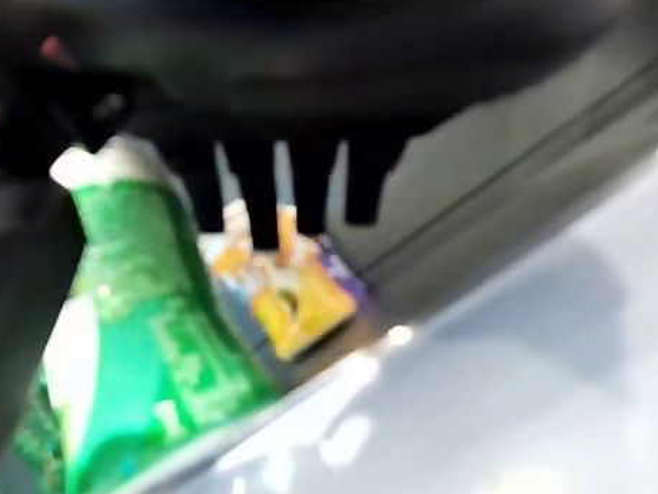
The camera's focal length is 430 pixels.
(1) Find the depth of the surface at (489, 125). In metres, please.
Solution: It's 0.330 m away.
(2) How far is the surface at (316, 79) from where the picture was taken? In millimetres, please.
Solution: 59 mm.
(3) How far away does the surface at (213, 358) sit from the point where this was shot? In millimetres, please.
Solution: I'd say 107 mm.
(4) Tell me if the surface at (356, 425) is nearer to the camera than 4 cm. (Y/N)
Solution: N.
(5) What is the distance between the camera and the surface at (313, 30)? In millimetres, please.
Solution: Close to 52 mm.
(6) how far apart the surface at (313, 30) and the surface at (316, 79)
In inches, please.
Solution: ~0.3 in
